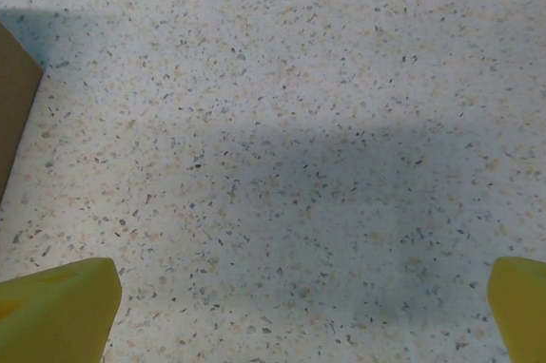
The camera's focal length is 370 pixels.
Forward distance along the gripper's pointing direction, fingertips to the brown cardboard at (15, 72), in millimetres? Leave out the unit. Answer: 111
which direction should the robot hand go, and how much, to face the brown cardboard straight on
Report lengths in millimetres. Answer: left: 143 and up: 20
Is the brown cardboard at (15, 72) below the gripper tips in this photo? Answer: no
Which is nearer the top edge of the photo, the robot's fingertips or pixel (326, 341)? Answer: the robot's fingertips
